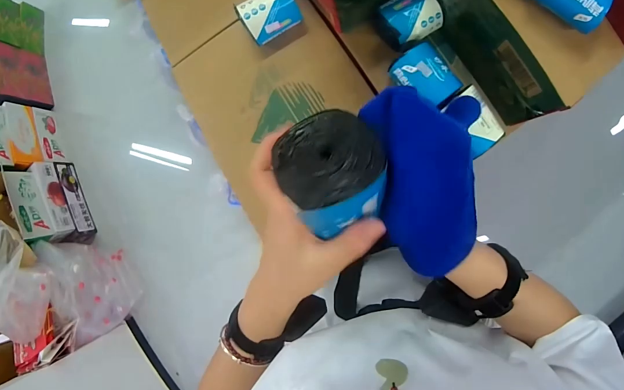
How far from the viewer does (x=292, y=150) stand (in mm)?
238

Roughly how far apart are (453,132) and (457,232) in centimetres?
7.6

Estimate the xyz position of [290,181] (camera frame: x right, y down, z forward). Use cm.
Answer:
(-1.4, -0.9, 22.9)

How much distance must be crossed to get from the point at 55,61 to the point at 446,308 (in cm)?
243.5

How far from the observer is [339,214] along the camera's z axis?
235 mm

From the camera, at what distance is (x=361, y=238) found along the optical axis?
0.806ft

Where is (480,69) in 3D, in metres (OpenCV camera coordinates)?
(0.244, -0.177, 0.452)

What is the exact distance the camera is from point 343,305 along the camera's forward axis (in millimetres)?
448

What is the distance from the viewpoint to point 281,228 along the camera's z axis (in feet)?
0.905

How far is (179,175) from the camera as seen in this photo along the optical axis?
62.92 inches

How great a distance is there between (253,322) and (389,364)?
126 millimetres

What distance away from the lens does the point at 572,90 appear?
12.03 inches

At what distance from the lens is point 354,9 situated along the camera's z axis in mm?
455

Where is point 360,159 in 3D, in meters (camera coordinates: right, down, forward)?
(0.031, -0.023, 0.225)

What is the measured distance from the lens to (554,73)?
0.995 feet

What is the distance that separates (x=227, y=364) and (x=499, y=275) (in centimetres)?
27.9
